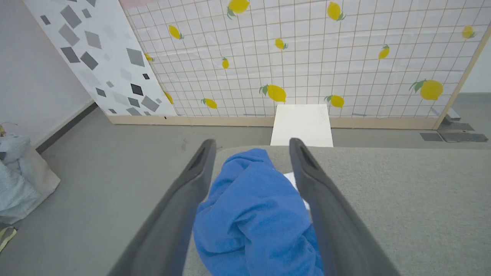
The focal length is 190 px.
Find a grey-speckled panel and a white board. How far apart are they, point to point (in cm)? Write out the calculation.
Grey-speckled panel: pixel (96, 50), depth: about 77.8 cm
White board: pixel (303, 124), depth: about 67.1 cm
Difference in the image plane: about 90.0 cm
Depth difference = 77.8 - 67.1 = 10.7 cm
Distance = sqrt(difference in the image plane^2 + depth difference^2) = sqrt(90.0^2 + 10.7^2) = 90.6 cm
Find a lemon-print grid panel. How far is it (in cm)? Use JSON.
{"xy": [307, 57], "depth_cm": 63.0}
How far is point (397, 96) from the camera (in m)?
0.648
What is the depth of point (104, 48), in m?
0.764
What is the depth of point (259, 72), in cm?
70.4
